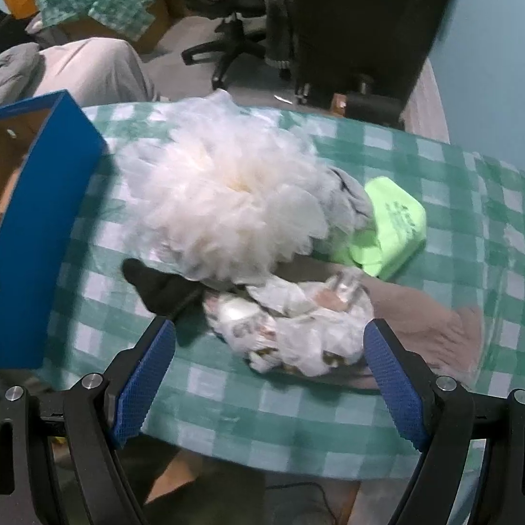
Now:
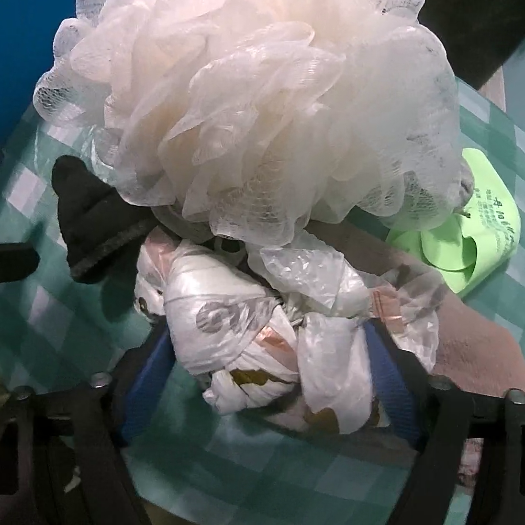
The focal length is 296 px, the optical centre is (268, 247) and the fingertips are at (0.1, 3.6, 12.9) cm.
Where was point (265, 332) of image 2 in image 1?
[264, 329]
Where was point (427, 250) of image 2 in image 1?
[355, 256]
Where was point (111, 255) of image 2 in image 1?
[182, 309]
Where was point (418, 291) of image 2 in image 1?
[350, 282]
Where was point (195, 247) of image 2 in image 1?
[227, 293]
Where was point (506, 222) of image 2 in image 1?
[411, 220]
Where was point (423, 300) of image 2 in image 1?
[354, 286]
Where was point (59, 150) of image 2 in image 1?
[115, 255]
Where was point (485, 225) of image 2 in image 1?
[395, 227]
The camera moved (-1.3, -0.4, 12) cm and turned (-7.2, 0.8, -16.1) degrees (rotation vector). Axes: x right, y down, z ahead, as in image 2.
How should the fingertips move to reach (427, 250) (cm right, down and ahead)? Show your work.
In image 1: (355, 256)
Lens distortion: too large to triangulate
Depth by eye ≈ 15.0 cm
Right of the camera ≈ 9.0 cm
Down from the camera ≈ 0.2 cm
From the fingertips = (right, down, depth) − fingertips = (9.0, 0.2, 15.0) − (0.1, 3.6, 12.9) = (8.9, -3.4, 2.1) cm
Between the fingers? no
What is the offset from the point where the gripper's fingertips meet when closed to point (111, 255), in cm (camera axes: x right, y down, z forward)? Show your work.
In image 1: (182, 309)
Lens distortion: too large to triangulate
Depth by eye ≈ 11.8 cm
Right of the camera ≈ -6.9 cm
Down from the camera ≈ 0.4 cm
From the fingertips = (right, down, depth) − fingertips = (-6.9, 0.4, 11.8) − (0.1, 3.6, 12.9) = (-7.0, -3.2, -1.1) cm
Between the fingers? no
